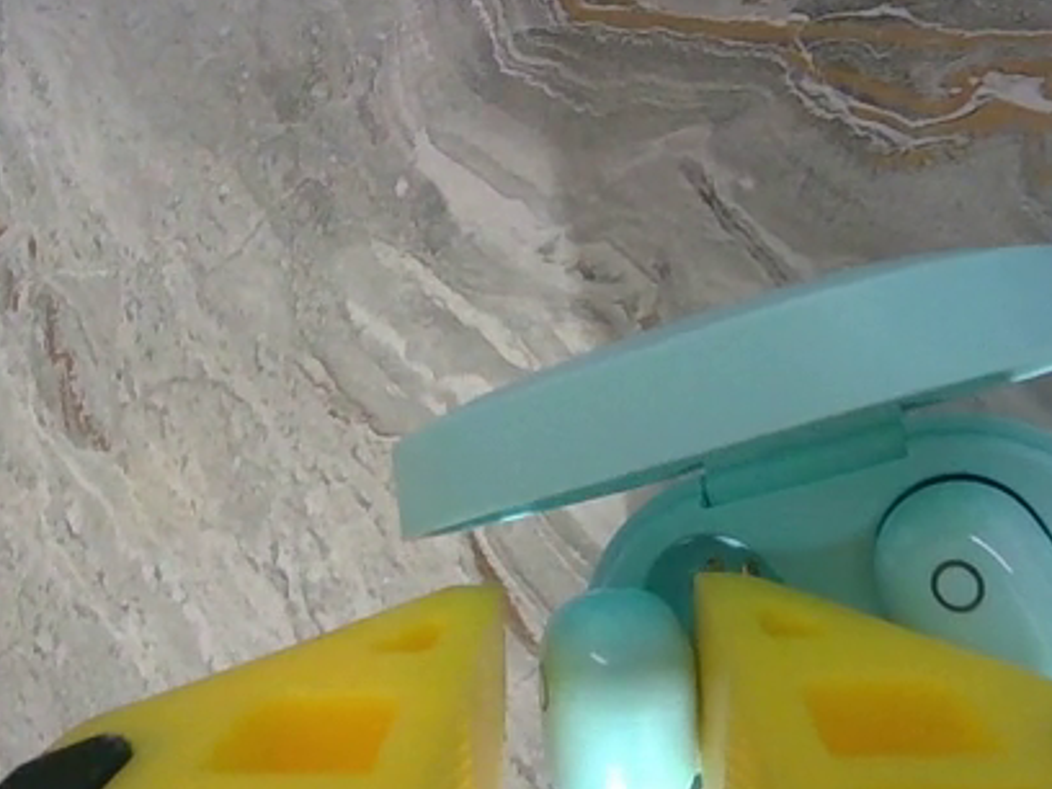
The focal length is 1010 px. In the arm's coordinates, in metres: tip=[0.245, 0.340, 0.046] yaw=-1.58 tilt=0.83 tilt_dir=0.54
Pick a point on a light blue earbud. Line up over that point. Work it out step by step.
Light blue earbud: pixel (617, 658)
Going straight down, the gripper lands at: (600, 630)
Gap right in the picture: about 0.004 m
Gap up in the picture: about -0.001 m
Picture right, in the arm's axes = (cos(yaw), sin(yaw)) = (cos(-1.58), sin(-1.58)) = (-0.009, -1.000)
Picture up, in the arm's axes = (-sin(yaw), cos(yaw)) = (1.000, -0.009)
Move = gap right * picture right + gap up * picture up = 0.004 * (-0.009, -1.000) + (-0.001) * (1.000, -0.009) = (-0.001, -0.004) m
Target = tip + move = (0.245, 0.340) + (-0.001, -0.004) = (0.244, 0.336) m
Distance to move = sqrt((-0.001)^2 + (-0.004)^2) = 0.004 m
Lined up to begin with (within 0.02 m)? 0.004 < 0.02, so yes
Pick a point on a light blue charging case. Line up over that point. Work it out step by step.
Light blue charging case: pixel (777, 403)
Going straight down, the gripper lands at: (600, 630)
Gap right in the picture: about 0.028 m
Gap up in the picture: about 0.018 m
Picture right, in the arm's axes = (cos(yaw), sin(yaw)) = (cos(-1.58), sin(-1.58)) = (-0.009, -1.000)
Picture up, in the arm's axes = (-sin(yaw), cos(yaw)) = (1.000, -0.009)
Move = gap right * picture right + gap up * picture up = 0.028 * (-0.009, -1.000) + 0.018 * (1.000, -0.009) = (0.018, -0.028) m
Target = tip + move = (0.245, 0.340) + (0.018, -0.028) = (0.263, 0.312) m
Distance to move = sqrt(0.018^2 + (-0.028)^2) = 0.033 m
Lined up to begin with (within 0.02 m)? 0.033 >= 0.02, so no
